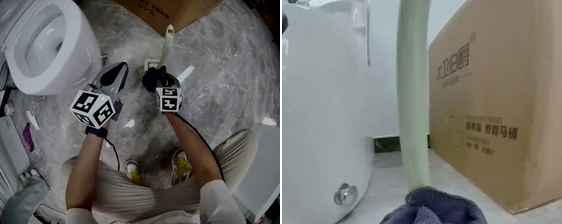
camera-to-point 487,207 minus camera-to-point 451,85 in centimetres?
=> -33.6 cm
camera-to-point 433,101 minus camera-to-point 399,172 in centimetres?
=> 30.3 cm
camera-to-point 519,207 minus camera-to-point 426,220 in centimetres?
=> 19.4 cm
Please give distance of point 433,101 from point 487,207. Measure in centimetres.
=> 66.5 cm
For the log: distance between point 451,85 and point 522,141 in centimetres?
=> 40.3 cm
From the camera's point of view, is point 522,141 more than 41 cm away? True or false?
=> false
